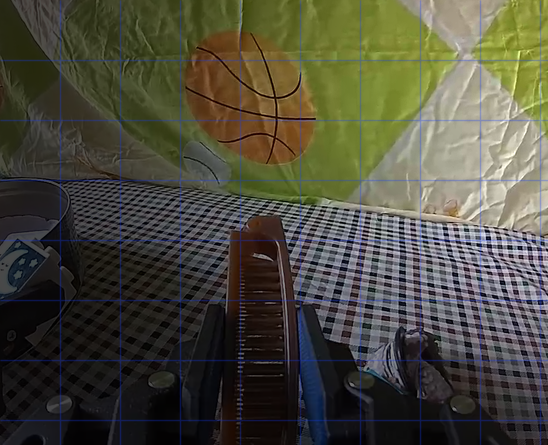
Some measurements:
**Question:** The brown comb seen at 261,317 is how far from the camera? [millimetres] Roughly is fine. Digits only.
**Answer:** 114

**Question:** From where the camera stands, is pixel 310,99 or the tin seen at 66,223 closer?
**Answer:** tin seen at 66,223

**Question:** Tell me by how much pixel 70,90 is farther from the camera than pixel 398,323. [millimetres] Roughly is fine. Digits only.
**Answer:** 178

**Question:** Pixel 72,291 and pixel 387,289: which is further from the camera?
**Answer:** pixel 387,289

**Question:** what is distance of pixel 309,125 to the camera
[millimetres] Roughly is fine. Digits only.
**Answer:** 372

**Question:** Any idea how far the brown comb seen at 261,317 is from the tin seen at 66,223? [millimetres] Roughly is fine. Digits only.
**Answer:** 199

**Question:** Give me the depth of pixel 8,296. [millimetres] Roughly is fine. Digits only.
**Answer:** 108

